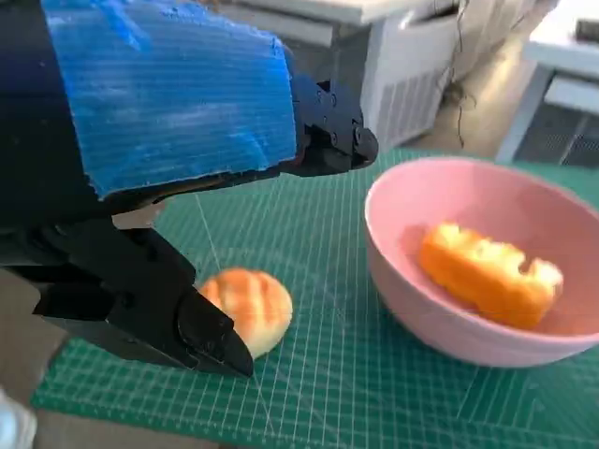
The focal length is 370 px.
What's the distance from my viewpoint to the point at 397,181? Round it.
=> 12 in.
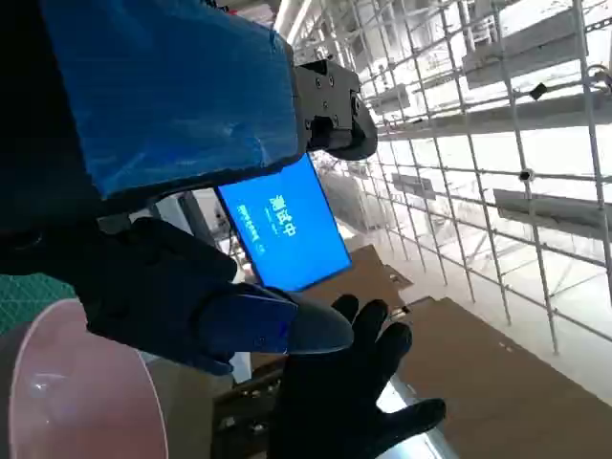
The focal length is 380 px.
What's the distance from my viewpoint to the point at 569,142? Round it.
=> 104 in.
